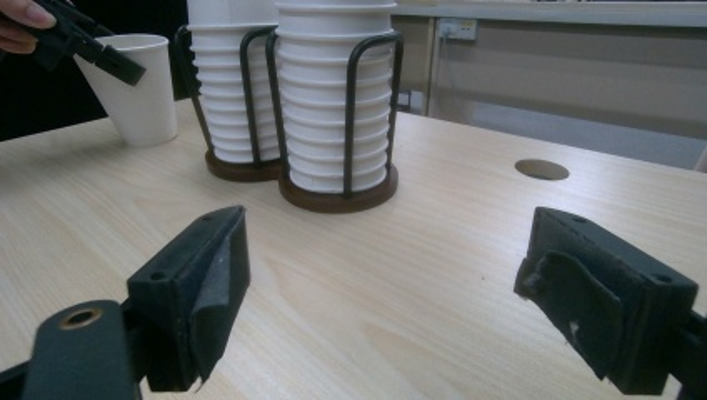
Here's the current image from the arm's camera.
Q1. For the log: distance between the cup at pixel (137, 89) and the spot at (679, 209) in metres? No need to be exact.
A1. The spot at (679, 209) lies at a distance from the cup at pixel (137, 89) of about 0.51 meters.

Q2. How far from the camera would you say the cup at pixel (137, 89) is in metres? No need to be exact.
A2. The range from the camera to the cup at pixel (137, 89) is 0.38 meters.

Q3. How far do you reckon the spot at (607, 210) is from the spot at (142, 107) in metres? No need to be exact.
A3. The estimated distance from the spot at (142, 107) to the spot at (607, 210) is 0.46 meters.

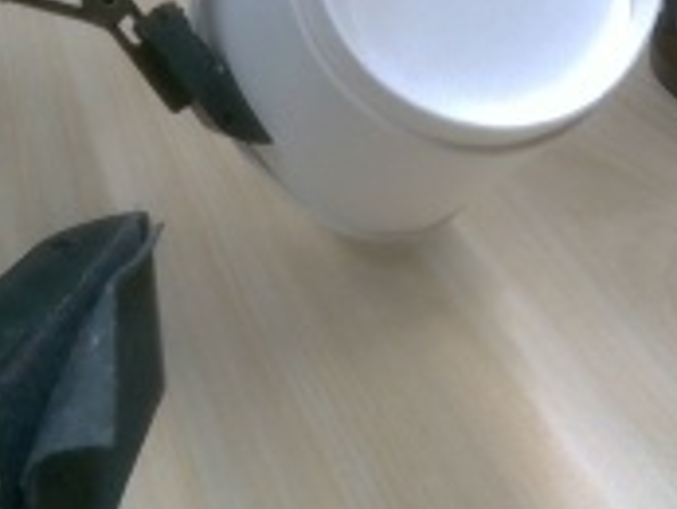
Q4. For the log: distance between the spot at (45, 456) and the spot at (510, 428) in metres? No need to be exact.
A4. The spot at (510, 428) lies at a distance from the spot at (45, 456) of about 0.15 meters.

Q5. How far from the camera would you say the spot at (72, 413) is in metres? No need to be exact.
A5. The range from the camera to the spot at (72, 413) is 0.07 meters.

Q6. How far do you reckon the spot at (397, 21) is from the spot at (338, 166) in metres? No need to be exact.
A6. The estimated distance from the spot at (338, 166) to the spot at (397, 21) is 0.06 meters.

